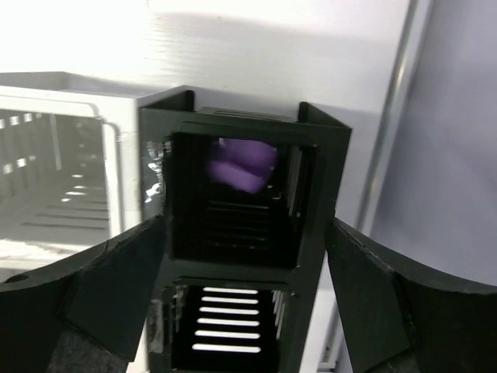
Prompt: quick one: in the image, would the white container at pixel x=71, y=195 go down or up to get to the black container at pixel x=311, y=132? Format: JSON
Response: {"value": "up"}

Prompt: Thinking about the white container at pixel x=71, y=195, would the black container at pixel x=311, y=132 need to go farther away from the camera or closer to the camera to end up in the same spot? Format: JSON
Response: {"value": "farther"}

Prompt: Seen in the photo, is the black container at pixel x=311, y=132 positioned left or right of the white container at pixel x=71, y=195? Format: JSON
Response: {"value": "right"}

